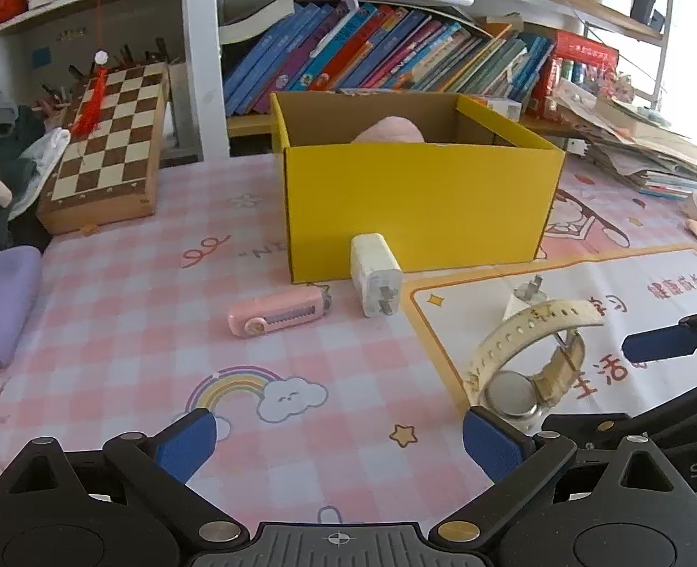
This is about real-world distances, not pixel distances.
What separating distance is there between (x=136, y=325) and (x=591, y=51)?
1008mm

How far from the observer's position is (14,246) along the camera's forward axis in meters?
0.34

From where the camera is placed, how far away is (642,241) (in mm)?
449

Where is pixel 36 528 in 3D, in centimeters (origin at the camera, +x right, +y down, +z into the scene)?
(-5.5, 4.1, 4.5)

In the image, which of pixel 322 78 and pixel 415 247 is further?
pixel 322 78

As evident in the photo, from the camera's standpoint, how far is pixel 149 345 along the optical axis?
0.28 metres

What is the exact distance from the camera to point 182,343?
282 millimetres

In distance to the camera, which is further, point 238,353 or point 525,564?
point 238,353

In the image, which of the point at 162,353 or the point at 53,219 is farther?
the point at 53,219

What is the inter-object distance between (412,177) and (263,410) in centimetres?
19.7

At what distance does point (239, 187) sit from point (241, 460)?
362 mm

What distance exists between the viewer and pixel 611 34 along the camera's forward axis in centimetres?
75.8

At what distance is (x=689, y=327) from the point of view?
0.566ft

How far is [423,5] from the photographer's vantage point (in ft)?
1.90

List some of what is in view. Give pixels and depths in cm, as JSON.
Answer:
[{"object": "chessboard case", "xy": [110, 149], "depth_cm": 42.1}, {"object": "yellow box", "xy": [422, 208], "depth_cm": 31.8}, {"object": "watch", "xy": [511, 394], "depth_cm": 23.5}, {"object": "larger white charger", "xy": [374, 275], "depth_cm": 28.8}, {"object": "pink utility knife", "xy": [280, 312], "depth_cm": 28.7}]

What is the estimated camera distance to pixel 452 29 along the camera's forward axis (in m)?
0.61

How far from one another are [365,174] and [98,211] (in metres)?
0.32

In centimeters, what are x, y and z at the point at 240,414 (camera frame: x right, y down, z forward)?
(-6.7, 8.1, 23.7)
